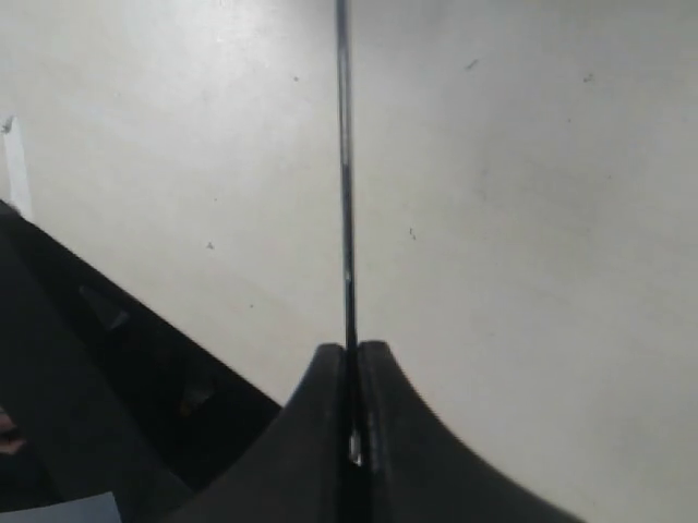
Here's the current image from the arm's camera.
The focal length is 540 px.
> Now determine: the spot at pixel 93,73 or the spot at pixel 688,220, which is farther from the camera? Format: JSON
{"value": "spot at pixel 93,73"}
> Estimate the camera's range to the spot at pixel 481,473. Report lengths in inches. Format: JSON
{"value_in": 2.7}
> closer one? the spot at pixel 245,125 / the spot at pixel 85,69
Format: JSON
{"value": "spot at pixel 245,125"}
> distance the spot at pixel 93,73 and the spot at pixel 481,473
Report lengths in inches. Format: JSON
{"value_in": 12.5}
> Length of the straight line joining the spot at pixel 211,172 and the spot at pixel 464,489, in inches? Format: JSON
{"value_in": 9.0}
